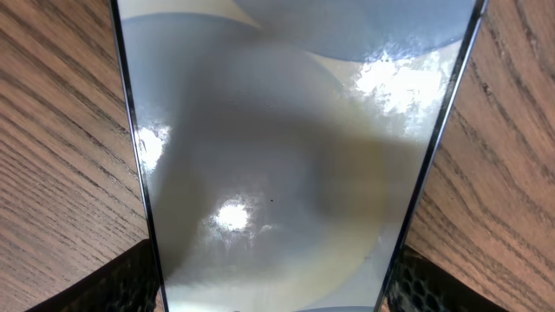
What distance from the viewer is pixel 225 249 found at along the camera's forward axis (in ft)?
0.28

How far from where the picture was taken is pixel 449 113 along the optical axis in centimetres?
7.3

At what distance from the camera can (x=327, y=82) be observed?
65mm

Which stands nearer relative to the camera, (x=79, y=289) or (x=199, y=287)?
(x=79, y=289)

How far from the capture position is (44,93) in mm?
74

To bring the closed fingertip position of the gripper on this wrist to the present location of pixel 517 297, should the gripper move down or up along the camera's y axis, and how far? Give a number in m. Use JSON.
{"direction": "down", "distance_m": 0.019}

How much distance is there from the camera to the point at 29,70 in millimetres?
72

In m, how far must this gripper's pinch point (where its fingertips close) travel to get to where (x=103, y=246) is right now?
0.06

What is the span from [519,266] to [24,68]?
0.532ft

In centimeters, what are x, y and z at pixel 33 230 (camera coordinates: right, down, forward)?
(-8.4, 2.5, 9.6)

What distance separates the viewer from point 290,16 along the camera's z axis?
6.0 centimetres

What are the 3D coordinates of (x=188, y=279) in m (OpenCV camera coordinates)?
(-0.029, 0.040, 0.091)

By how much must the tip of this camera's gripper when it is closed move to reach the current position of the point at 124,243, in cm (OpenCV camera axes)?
(-5.3, -0.3, 0.3)

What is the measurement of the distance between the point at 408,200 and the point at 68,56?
9.7cm

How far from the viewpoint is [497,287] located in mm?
102

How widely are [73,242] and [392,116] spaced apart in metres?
0.11

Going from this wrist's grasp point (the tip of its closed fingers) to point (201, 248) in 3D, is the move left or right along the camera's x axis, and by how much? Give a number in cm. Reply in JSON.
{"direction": "left", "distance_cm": 2.2}

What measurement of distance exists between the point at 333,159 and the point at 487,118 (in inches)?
1.67

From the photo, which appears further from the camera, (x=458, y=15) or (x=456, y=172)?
(x=456, y=172)

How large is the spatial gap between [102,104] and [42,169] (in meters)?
0.03

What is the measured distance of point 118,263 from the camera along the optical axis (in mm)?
75

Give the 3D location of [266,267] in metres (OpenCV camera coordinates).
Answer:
(-0.004, 0.034, 0.087)

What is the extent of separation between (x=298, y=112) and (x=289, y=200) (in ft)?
0.08

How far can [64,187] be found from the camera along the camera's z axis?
88 millimetres

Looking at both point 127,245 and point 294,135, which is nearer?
point 294,135
